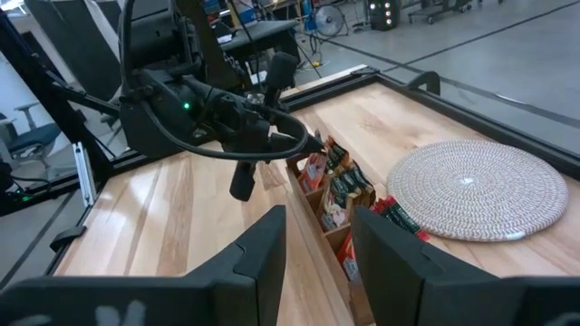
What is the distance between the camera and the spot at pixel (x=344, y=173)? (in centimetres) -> 35.8 centimeters.
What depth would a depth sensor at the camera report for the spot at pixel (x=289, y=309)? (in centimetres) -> 30.8 centimeters.
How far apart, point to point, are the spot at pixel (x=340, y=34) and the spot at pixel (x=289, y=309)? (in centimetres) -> 544.3 centimeters.
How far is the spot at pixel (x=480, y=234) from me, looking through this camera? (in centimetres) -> 30.9 centimeters.
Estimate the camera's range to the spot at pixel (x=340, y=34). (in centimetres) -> 510.0 centimeters.
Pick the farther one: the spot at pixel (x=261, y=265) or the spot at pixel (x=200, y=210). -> The spot at pixel (x=200, y=210).
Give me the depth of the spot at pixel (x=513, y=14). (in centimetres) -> 370.7 centimeters.
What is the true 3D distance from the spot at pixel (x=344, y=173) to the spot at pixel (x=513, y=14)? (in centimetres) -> 476.7 centimeters.
